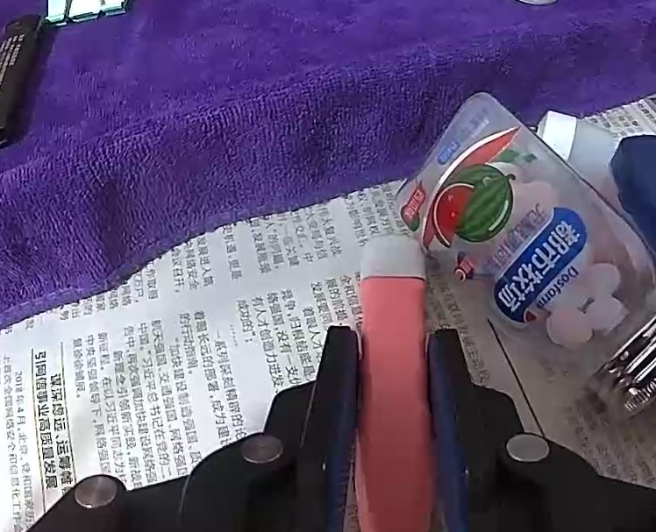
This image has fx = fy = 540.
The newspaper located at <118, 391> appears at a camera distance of 5 inches.
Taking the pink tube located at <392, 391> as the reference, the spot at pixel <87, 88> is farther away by 3 inches.
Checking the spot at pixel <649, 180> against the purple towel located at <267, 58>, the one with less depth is the spot at pixel <649, 180>.
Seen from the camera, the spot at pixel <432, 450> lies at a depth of 4 inches.
